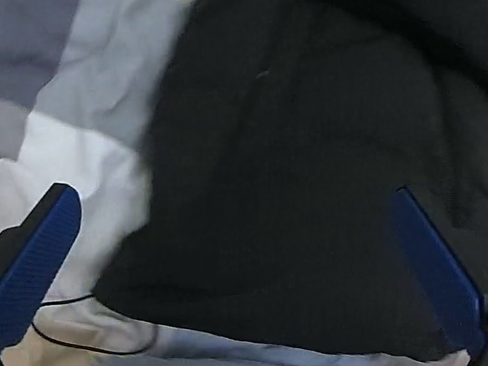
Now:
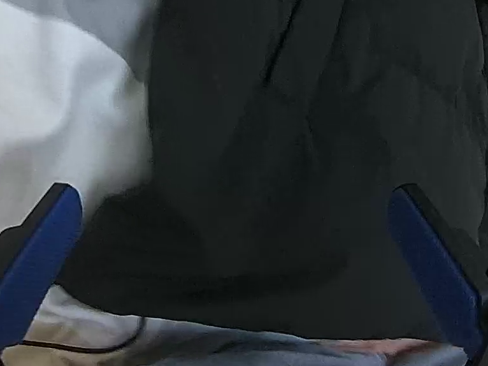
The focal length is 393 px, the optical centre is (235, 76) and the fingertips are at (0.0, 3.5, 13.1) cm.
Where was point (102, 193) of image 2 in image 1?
[124, 237]
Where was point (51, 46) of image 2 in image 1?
[86, 147]
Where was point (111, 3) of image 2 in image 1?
[123, 118]
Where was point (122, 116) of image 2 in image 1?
[135, 188]
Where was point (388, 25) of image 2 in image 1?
[334, 105]
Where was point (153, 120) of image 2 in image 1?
[153, 188]
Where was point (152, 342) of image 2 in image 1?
[165, 349]
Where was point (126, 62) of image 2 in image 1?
[137, 154]
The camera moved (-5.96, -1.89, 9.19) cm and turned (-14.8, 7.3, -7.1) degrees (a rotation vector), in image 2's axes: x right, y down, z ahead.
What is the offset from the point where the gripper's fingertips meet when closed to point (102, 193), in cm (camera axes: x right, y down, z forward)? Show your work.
Same point in image 1: (124, 237)
Lens distortion: too large to triangulate
Estimated depth ≈ 16.6 cm
Right of the camera ≈ -6.0 cm
Down from the camera ≈ 5.3 cm
From the fingertips = (right, down, depth) - fingertips = (-6.0, 5.3, 16.6) - (0.0, 3.5, 13.1) = (-6.0, 1.8, 3.5) cm
Between the fingers? no
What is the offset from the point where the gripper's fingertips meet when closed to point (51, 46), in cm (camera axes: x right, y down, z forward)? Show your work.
Same point in image 1: (86, 147)
Lens distortion: noticeable, but triangulation still works here
Corrected for the turn = (86, 147) rotated by (14.8, -7.3, 7.1) degrees = (25, 23)
Disparity in x = 25 - 51 = -26 px
Pixels from centre = 25 - 235 = -210 px
Depth = (focal length · move right - pixels from centre · move ahead) / disparity = (393 · (-5.96) - (-210) · 9.19) / (-26) = (-2342.28 - (-1929.9)) / (-26) = -412.38 / (-26) = 15.9 cm
Right of the camera ≈ -8.1 cm
Down from the camera ≈ -1.3 cm
From the fingertips = (right, down, depth) - fingertips = (-8.1, -1.3, 15.9) - (0.0, 3.5, 13.1) = (-8.1, -4.8, 2.8) cm
Between the fingers? no
